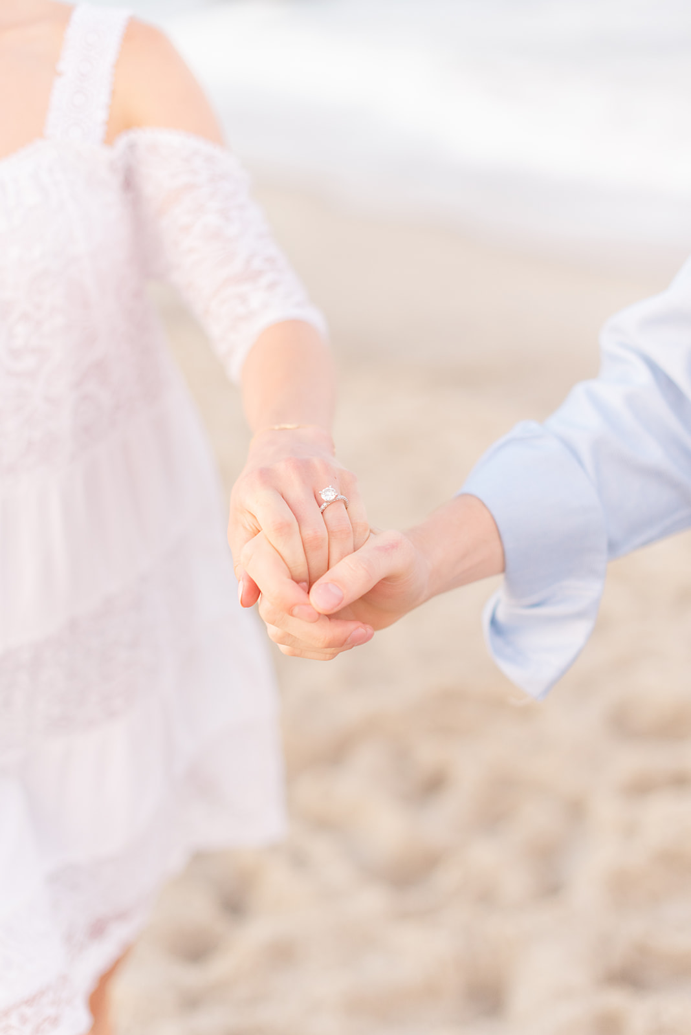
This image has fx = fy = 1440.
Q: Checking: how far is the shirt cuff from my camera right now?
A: 0.938 metres
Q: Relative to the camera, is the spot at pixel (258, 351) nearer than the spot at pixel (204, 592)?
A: yes
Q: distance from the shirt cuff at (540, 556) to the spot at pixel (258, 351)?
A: 0.242 metres
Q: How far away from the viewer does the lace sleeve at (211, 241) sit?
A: 1.010 metres
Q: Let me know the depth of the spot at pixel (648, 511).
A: 0.946 metres
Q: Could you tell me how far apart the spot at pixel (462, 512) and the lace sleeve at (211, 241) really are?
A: 0.266 metres
